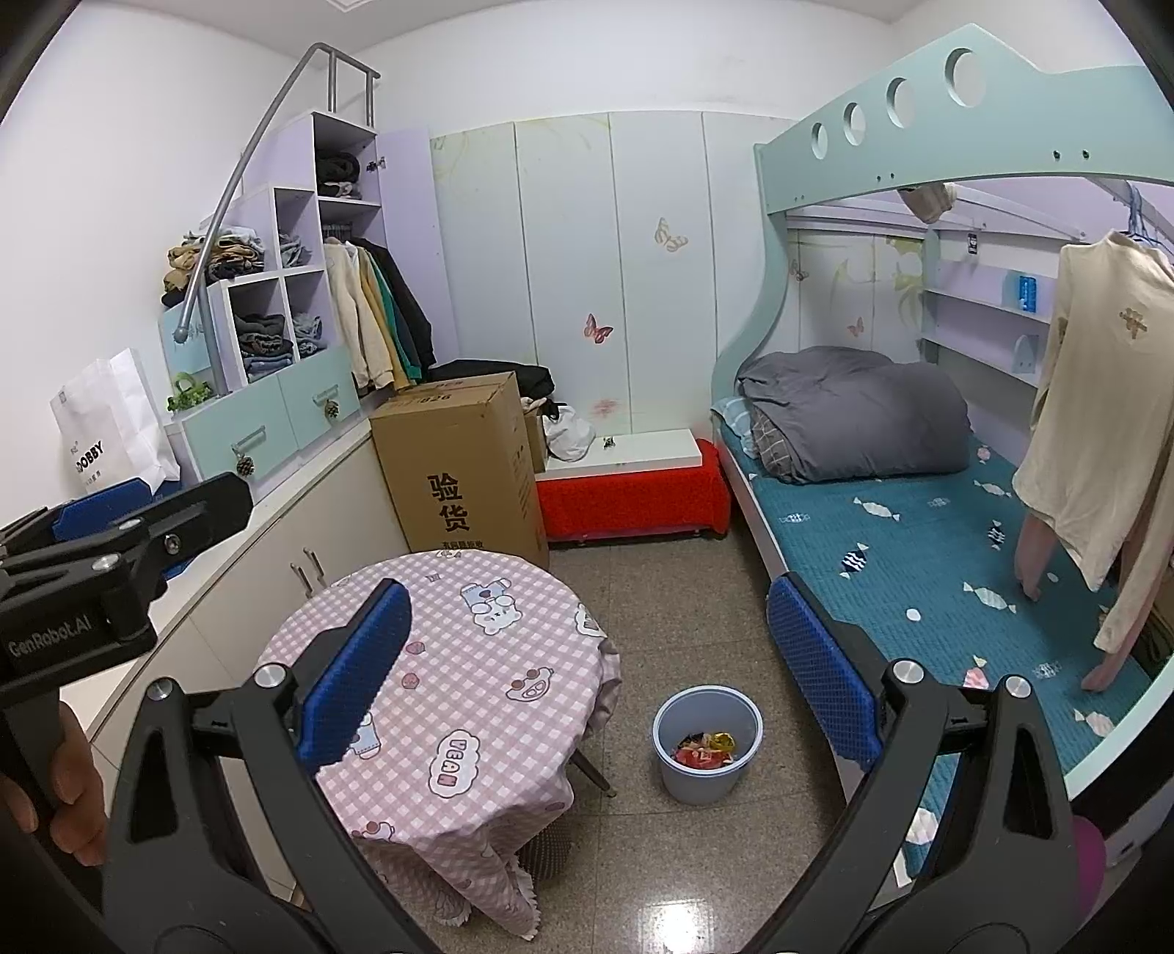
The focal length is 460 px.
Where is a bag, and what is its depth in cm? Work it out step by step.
Position in the image: (569, 435)
Opposite edges: (551, 419), (585, 454)
Size in pixels = sqrt((585 - 551)^2 + (454 - 419)^2) = 49 px
Real size: about 20.2 cm
Depth = focal length * real size / size in pixels = 460 * 20.2 / 49 = 189.6 cm
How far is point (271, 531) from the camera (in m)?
0.886
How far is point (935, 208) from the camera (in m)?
0.737
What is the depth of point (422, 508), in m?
1.477
